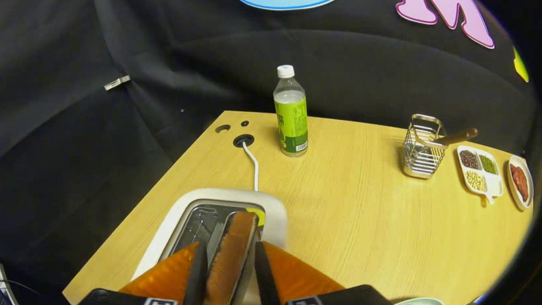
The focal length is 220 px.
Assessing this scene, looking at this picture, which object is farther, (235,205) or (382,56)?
(382,56)

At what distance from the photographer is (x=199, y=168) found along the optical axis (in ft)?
1.600

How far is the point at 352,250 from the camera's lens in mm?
277

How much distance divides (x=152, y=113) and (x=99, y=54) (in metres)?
0.333

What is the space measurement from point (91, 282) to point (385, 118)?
82.3 cm

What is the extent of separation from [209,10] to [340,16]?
0.343 metres

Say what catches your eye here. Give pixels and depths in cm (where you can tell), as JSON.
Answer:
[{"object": "wire rack", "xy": [423, 147]}, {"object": "bread", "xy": [228, 263]}, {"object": "toaster", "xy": [215, 223], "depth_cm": 17.6}, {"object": "tabletop", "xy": [366, 223], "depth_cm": 31.3}, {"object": "bottle", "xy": [291, 111], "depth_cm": 40.5}]

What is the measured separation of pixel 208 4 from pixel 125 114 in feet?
1.651

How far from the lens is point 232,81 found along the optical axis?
2.008ft

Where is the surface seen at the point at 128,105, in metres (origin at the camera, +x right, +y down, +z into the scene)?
(-0.491, -0.200, 0.625)

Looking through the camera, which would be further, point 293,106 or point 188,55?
point 188,55

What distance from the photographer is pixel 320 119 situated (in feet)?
1.908

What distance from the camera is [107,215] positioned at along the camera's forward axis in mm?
557

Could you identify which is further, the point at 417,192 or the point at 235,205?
the point at 417,192

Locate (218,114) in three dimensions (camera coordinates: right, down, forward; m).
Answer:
(-0.177, -0.149, 0.715)

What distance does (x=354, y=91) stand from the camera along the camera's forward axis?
0.521 meters

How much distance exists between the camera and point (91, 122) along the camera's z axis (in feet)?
1.643

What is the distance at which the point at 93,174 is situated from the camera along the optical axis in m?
0.516
